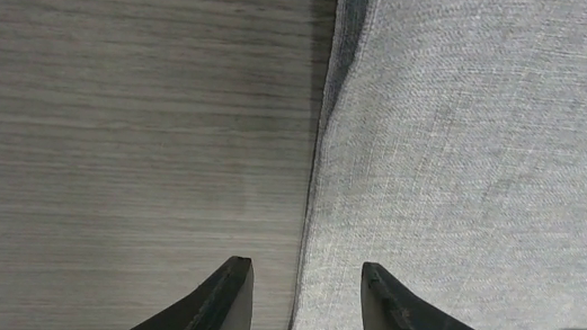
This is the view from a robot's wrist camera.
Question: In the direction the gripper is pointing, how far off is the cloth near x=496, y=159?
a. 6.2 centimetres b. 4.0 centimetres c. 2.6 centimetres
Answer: b

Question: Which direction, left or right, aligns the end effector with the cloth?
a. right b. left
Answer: a

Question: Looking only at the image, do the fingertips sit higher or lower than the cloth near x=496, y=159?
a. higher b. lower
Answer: b

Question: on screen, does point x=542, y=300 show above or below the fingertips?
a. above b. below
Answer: b

